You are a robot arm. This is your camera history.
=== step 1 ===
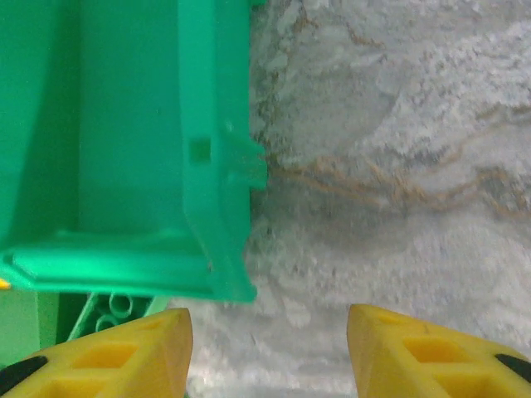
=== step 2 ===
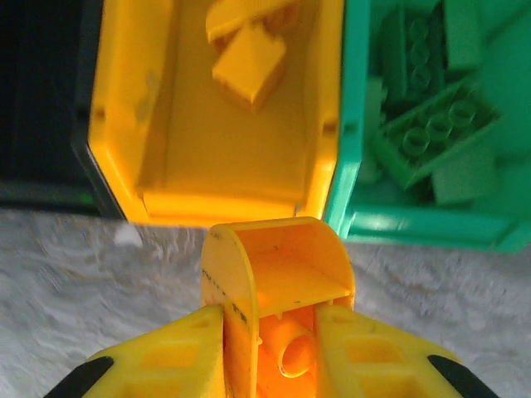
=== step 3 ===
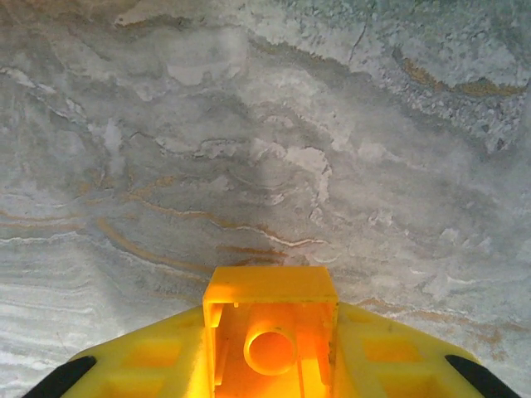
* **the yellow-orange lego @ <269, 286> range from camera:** 0.085 meters
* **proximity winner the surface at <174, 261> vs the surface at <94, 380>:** the surface at <94, 380>
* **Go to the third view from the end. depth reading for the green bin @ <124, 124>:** 0.174 meters
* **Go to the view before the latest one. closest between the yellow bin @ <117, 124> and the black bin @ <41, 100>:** the yellow bin
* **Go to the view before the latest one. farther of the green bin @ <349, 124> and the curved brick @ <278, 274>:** the green bin
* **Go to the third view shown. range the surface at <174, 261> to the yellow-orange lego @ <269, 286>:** 0.037 meters
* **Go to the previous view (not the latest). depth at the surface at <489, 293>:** 0.224 meters
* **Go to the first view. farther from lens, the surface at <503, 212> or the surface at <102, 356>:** the surface at <503, 212>
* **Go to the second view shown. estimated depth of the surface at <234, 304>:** 0.079 meters
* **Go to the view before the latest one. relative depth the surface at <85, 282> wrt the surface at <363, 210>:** 0.058 meters
